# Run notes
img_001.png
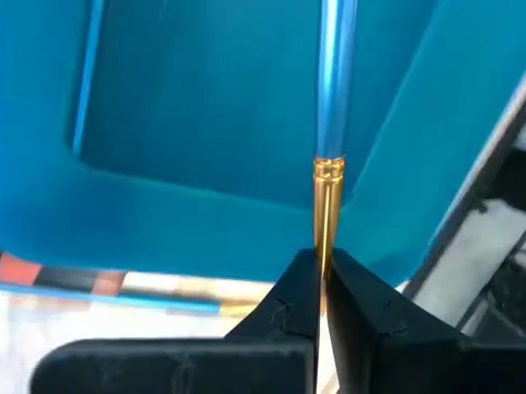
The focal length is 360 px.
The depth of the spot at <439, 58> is 7 in.
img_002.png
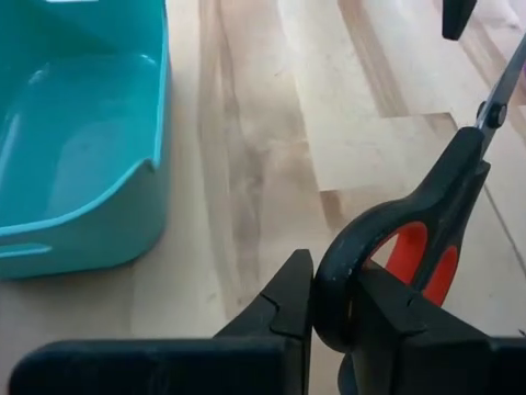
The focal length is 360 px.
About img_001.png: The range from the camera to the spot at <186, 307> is 9 in.
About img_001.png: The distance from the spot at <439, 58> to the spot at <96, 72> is 7 in.
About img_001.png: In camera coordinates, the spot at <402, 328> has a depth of 2 in.
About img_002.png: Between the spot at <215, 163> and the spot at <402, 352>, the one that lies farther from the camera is the spot at <215, 163>.
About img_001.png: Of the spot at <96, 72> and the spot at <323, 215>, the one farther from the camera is the spot at <96, 72>.
